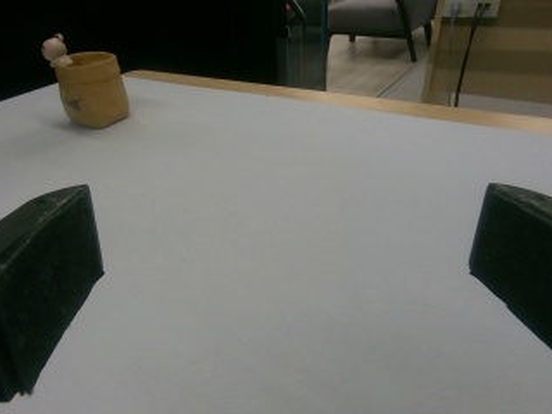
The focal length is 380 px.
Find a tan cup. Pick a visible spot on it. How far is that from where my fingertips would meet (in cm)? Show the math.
Where the fingertips would meet: at (287, 228), depth ≈ 11.2 cm
Tan cup: at (90, 80), depth ≈ 43.9 cm
Forward = object depth - fingertip depth = 43.9 - 11.2 = 32.7 cm
Right of the fingertips ≈ -20.6 cm
Down from the fingertips ≈ -15.5 cm
Total distance = √(forward² + right² + down²) = √(32.7² + (-20.6)² + (-15.5)²) = 41.6 cm
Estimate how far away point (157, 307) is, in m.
0.224
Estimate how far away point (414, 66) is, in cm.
304.1
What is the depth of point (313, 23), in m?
1.897
